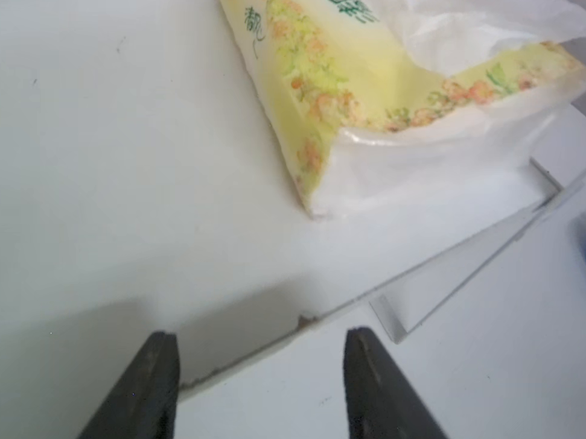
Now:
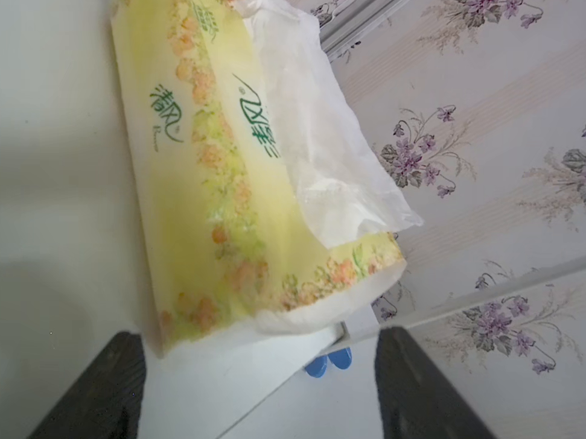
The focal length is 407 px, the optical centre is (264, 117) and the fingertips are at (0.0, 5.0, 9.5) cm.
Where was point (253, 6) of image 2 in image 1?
out of view
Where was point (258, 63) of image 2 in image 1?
out of view
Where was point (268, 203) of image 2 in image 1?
[359, 55]
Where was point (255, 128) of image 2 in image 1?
[342, 5]
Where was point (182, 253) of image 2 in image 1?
[283, 113]
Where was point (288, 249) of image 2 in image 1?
[397, 88]
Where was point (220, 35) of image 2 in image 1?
out of view
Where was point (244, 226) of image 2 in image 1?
[321, 70]
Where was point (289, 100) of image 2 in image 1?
out of view
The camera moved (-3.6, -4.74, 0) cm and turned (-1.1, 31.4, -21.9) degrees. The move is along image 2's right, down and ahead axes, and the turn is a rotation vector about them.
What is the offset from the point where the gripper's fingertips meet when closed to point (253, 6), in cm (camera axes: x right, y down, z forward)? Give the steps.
Match in image 1: out of view, so can't triangulate
Depth by eye: about 18.4 cm
Right of the camera: about -0.5 cm
Down from the camera: about -4.7 cm
From the fingertips = (right, down, depth) - fingertips = (-0.5, -4.7, 18.4) - (0.0, 5.0, 9.5) = (-0.5, -9.7, 8.9) cm
Would closing now pinch that exact spot? no
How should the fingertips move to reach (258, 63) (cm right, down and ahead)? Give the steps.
Match in image 1: out of view, so can't triangulate
Depth by eye: about 17.0 cm
Right of the camera: about -0.2 cm
Down from the camera: about -2.1 cm
From the fingertips = (right, down, depth) - fingertips = (-0.2, -2.1, 17.0) - (0.0, 5.0, 9.5) = (-0.2, -7.1, 7.5) cm
Would closing now pinch that exact spot? no
